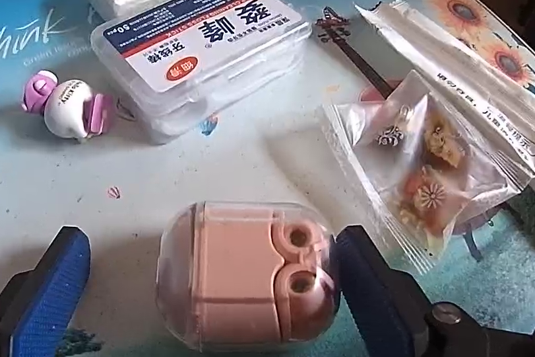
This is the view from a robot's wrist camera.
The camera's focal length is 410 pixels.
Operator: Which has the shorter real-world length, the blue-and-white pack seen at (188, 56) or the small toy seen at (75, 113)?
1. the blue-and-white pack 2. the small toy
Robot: 2.
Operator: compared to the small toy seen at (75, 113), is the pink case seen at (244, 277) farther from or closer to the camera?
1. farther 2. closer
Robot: 2.
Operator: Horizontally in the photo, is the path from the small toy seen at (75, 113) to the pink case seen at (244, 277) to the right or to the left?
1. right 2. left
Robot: 1.
